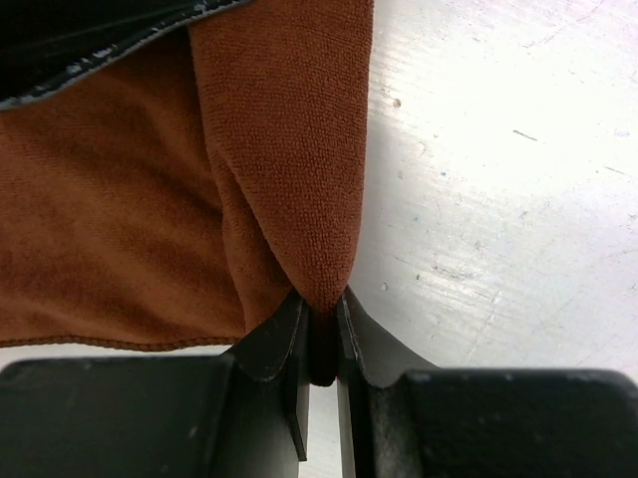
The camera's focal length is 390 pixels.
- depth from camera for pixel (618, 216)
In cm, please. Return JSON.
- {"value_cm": 14.6}
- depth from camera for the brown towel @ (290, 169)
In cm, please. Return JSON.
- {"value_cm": 12.9}
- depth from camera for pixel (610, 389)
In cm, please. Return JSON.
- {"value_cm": 3.2}
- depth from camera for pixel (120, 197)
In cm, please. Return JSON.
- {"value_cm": 16.1}
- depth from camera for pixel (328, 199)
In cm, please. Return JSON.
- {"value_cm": 13.1}
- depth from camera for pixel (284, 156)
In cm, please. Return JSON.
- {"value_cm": 12.8}
